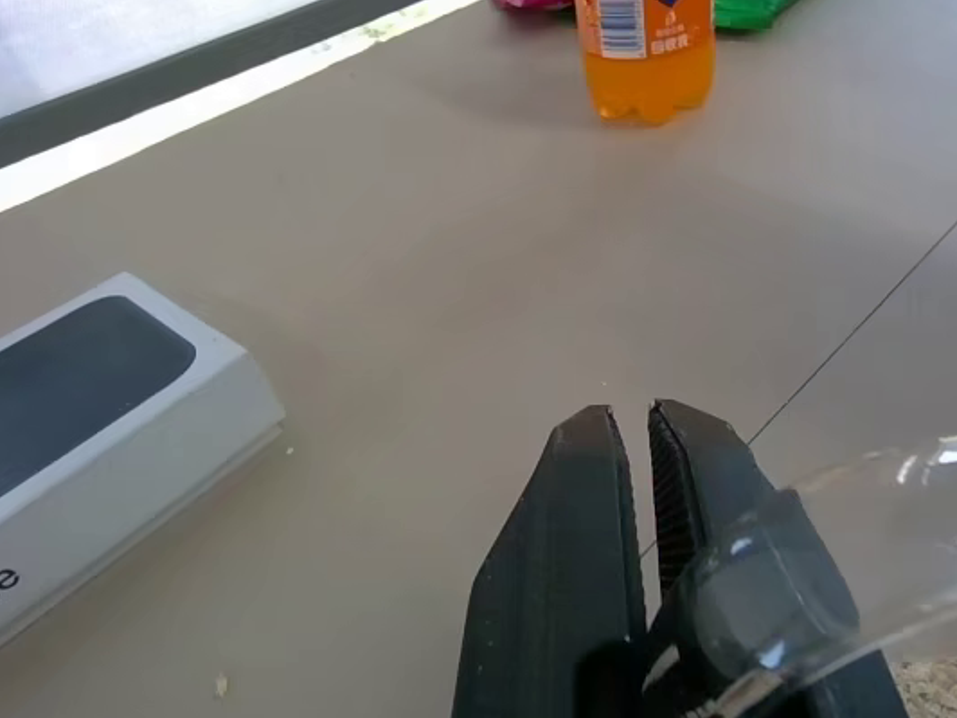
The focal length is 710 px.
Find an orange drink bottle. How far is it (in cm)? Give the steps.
Pixel: (646, 24)
Edges: (580, 34), (713, 34)
Size in the image = 713 − 580 = 133 px
Actual size ≈ 5.9 cm
Depth = focal length × actual size / size in the image = 710 × 5.9 / 133 = 31.5 cm
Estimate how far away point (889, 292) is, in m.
0.22
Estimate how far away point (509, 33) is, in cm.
45.4
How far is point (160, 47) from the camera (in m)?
0.50
